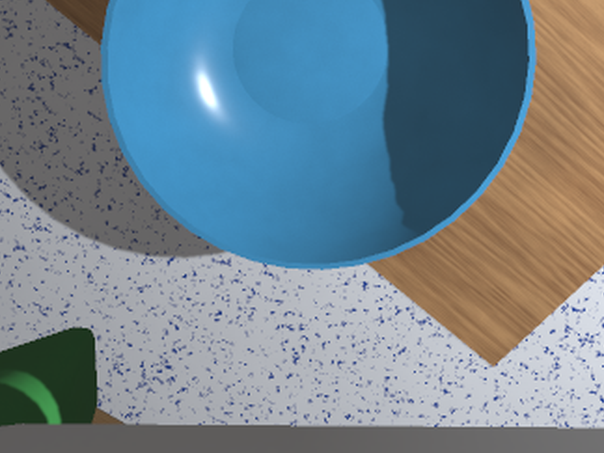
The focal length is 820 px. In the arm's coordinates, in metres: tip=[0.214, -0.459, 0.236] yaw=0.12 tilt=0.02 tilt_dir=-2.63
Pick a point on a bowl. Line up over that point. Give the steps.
Bowl: pixel (317, 56)
Where the gripper would land: (302, 44)
Error right in the image: about 0.008 m
Error up in the image: about -0.006 m
Image right, in the arm's axes = (cos(yaw), sin(yaw)) = (cos(0.12), sin(0.12)) = (0.993, 0.120)
Image up, in the arm's axes = (-sin(yaw), cos(yaw)) = (-0.120, 0.993)
Move = error right * image right + error up * image up = 0.008 * (0.993, 0.120) + (-0.006) * (-0.120, 0.993) = (0.009, -0.005) m
Target = tip + move = (0.214, -0.459) + (0.009, -0.005) = (0.223, -0.464) m
Distance to move = sqrt(0.009^2 + (-0.005)^2) = 0.010 m
Lined up to begin with (within 0.02 m)? 0.010 < 0.02, so yes
